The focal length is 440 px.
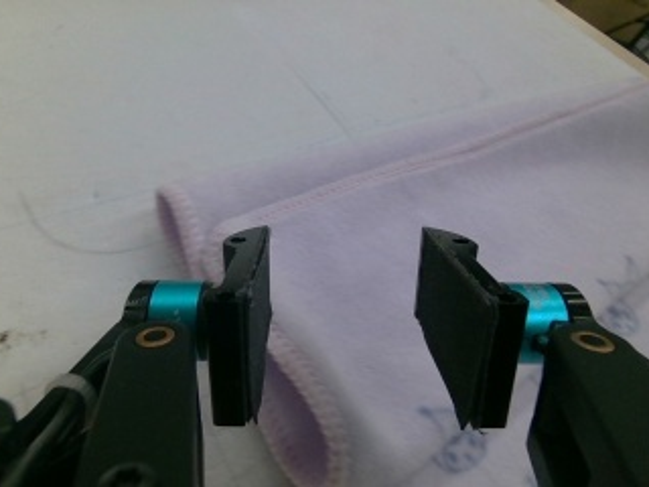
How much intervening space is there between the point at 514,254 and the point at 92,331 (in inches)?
6.74

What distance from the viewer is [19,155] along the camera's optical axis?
15.8 cm

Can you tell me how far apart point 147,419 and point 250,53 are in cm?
22.9

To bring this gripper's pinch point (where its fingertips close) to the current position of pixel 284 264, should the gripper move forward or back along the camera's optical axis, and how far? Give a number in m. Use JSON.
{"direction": "forward", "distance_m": 0.042}

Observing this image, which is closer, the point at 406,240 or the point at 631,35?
the point at 406,240

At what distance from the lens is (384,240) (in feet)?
0.588

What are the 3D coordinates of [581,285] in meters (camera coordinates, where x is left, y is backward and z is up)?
(-0.114, -0.200, -0.018)

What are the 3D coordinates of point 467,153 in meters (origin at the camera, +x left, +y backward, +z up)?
(-0.072, -0.226, 0.046)

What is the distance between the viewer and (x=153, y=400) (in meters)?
0.056

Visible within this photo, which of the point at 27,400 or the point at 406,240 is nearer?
the point at 27,400

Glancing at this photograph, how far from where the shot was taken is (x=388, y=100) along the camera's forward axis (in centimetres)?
25.3

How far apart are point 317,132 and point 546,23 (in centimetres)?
31.4

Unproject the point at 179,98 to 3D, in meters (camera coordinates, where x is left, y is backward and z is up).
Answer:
(0.068, -0.203, 0.068)

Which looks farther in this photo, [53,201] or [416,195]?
[416,195]

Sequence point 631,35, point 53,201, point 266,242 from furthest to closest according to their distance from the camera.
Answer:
1. point 631,35
2. point 53,201
3. point 266,242

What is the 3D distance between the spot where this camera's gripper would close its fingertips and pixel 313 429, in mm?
38

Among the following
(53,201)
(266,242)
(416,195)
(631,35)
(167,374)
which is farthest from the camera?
(631,35)

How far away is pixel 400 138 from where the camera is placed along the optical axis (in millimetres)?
228

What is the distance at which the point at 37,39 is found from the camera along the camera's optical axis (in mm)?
199

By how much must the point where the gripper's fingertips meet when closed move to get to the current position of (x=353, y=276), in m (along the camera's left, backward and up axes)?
(-0.007, -0.051, -0.005)

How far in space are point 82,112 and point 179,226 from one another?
3.11 inches

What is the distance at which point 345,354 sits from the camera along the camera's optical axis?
13.2cm

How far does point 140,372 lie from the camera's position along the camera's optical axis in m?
0.061

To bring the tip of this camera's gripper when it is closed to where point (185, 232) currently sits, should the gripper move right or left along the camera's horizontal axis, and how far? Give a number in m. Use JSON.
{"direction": "left", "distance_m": 0.049}

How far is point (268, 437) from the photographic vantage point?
0.105 meters

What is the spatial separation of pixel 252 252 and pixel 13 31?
7.86 inches

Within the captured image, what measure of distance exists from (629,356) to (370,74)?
231 mm
